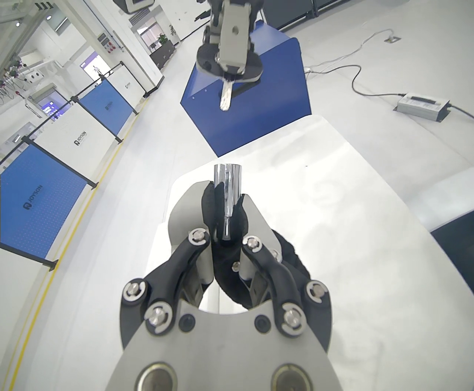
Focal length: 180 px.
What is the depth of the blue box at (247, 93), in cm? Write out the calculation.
Physical size: about 40.7 cm
Opposite edges: (197, 128), (301, 56)
Size in the image = sqrt((301 - 197)^2 + (128 - 56)^2) = 126 px
Depth = focal length * physical size / size in the image = 180 * 40.7 / 126 = 58.1 cm
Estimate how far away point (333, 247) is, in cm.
32.7
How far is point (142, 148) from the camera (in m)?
3.086
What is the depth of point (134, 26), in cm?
478.6
